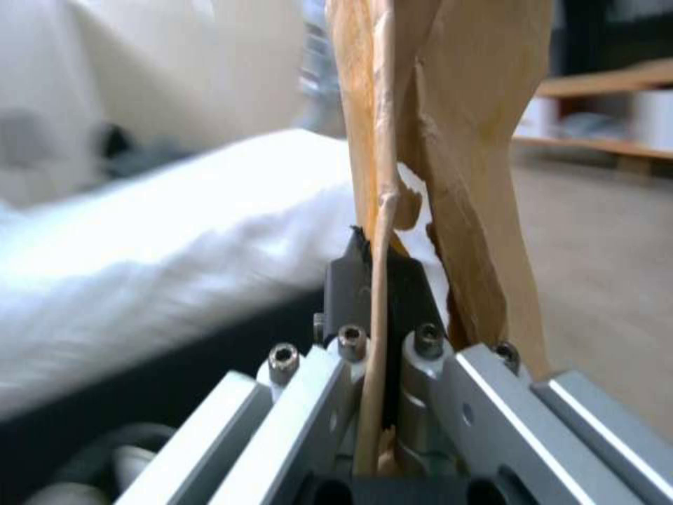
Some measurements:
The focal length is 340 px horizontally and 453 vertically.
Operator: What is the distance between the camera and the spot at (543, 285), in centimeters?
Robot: 127.6 cm
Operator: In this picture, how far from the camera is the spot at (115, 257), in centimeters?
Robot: 64.0 cm
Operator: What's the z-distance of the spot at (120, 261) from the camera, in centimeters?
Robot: 63.4 cm
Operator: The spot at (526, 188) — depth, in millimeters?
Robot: 2084 mm
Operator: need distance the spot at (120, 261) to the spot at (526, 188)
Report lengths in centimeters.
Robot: 218.8 cm
